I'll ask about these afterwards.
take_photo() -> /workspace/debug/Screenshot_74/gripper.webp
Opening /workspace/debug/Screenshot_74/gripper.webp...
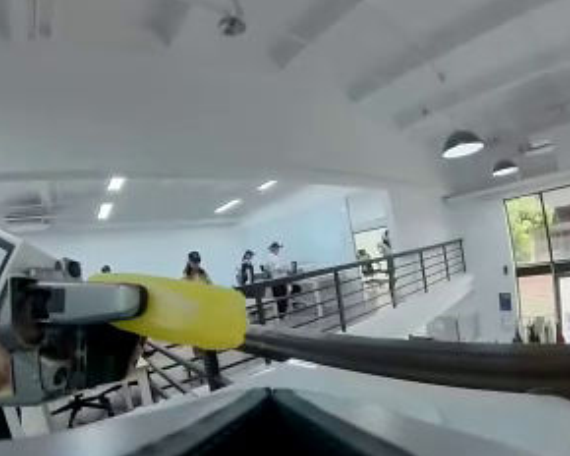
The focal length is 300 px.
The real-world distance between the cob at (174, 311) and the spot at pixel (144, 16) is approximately 3.15 meters.
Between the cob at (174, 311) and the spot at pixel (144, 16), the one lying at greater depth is the spot at pixel (144, 16).
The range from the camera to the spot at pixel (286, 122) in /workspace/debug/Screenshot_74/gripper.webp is 3.48 meters.
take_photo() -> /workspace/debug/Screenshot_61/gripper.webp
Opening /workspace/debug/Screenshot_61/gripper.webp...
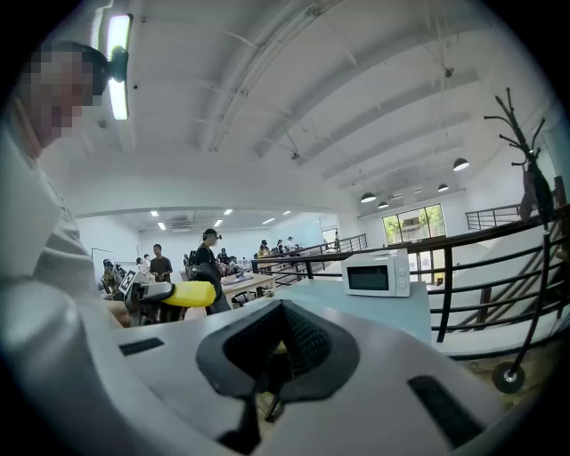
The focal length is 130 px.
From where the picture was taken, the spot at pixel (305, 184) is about 4.24 meters away.
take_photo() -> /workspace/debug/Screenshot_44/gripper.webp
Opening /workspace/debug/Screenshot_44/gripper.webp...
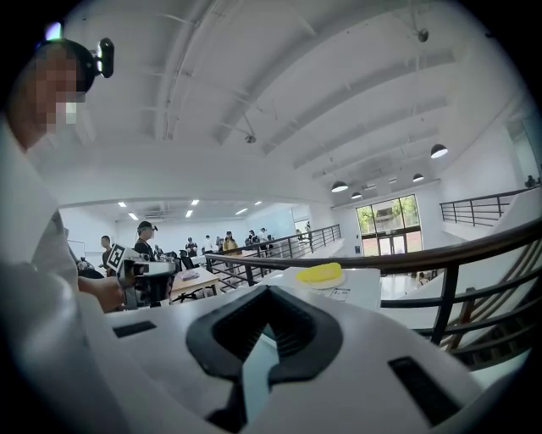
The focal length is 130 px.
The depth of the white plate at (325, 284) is 0.39 meters.
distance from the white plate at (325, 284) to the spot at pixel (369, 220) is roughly 7.53 meters
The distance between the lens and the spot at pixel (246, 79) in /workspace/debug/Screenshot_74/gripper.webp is 3.23 meters.
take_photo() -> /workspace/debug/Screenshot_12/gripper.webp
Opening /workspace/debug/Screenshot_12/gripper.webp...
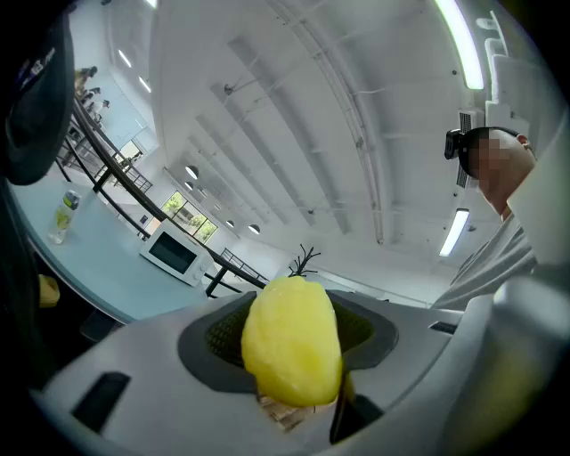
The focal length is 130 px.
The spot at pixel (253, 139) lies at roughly 3.16 meters from the camera.
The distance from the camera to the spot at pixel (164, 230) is 0.66 meters.
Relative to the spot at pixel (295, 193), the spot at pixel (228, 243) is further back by 3.25 meters.
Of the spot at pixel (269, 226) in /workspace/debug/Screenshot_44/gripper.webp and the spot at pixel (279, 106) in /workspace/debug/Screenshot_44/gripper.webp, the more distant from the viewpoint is the spot at pixel (269, 226) in /workspace/debug/Screenshot_44/gripper.webp.
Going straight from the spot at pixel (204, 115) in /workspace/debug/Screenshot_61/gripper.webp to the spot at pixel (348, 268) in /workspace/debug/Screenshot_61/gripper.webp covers 2.96 meters.
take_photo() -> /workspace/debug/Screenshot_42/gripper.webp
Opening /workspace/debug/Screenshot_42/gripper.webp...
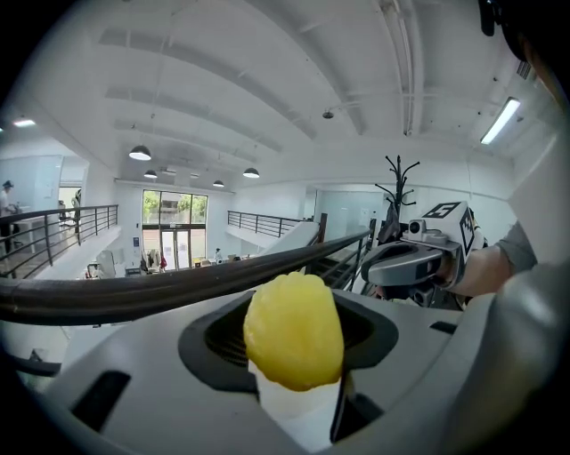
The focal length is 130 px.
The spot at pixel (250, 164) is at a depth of 5.41 meters.
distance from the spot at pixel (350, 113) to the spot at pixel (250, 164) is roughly 4.36 meters
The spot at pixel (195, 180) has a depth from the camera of 5.22 meters.
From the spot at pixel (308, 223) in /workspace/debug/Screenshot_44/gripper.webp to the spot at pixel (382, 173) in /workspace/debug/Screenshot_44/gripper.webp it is 4.13 meters.
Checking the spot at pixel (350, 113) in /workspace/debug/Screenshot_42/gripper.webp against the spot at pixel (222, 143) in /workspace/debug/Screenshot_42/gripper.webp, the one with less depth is the spot at pixel (350, 113) in /workspace/debug/Screenshot_42/gripper.webp.
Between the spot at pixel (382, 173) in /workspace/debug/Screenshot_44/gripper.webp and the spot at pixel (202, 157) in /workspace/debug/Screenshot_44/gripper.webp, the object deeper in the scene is the spot at pixel (382, 173) in /workspace/debug/Screenshot_44/gripper.webp.
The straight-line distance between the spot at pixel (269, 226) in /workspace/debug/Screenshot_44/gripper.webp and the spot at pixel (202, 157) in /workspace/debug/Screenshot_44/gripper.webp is 4.10 meters.
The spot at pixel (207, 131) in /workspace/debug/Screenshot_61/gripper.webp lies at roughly 1.84 meters from the camera.
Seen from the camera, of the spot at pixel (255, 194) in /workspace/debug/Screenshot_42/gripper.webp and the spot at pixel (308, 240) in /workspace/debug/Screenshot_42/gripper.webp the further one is the spot at pixel (255, 194) in /workspace/debug/Screenshot_42/gripper.webp.
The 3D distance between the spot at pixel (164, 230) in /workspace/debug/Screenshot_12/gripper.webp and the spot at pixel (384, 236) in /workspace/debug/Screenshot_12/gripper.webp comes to 3.97 meters.
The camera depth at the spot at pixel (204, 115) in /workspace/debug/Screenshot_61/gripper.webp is 1.67 meters.
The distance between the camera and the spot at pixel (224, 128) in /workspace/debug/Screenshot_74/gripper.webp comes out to 2.95 meters.
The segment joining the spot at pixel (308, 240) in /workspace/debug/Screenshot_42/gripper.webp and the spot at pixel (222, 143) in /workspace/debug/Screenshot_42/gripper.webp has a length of 4.33 meters.
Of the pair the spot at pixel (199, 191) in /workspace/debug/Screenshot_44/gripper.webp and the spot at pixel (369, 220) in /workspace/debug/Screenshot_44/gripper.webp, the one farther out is the spot at pixel (369, 220) in /workspace/debug/Screenshot_44/gripper.webp.
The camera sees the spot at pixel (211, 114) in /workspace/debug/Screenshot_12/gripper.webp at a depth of 3.04 meters.
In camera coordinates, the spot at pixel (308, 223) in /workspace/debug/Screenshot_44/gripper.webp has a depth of 5.27 meters.
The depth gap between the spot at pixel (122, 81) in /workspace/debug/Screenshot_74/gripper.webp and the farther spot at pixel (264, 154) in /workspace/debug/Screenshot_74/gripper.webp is 0.85 meters.
